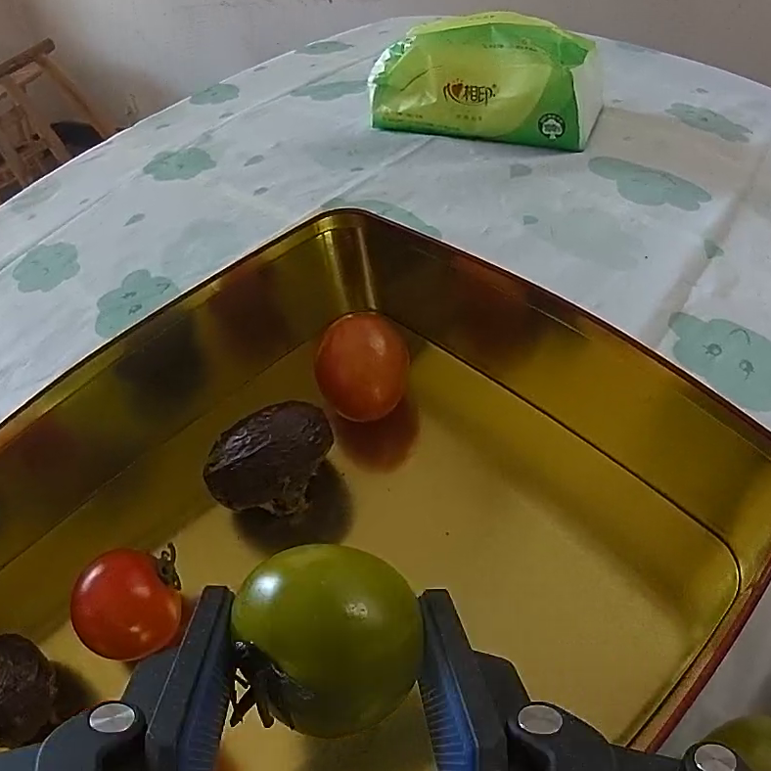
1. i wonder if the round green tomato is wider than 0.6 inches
Yes.
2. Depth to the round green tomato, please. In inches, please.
~3.9 inches.
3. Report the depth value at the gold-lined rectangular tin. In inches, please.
~5.6 inches.
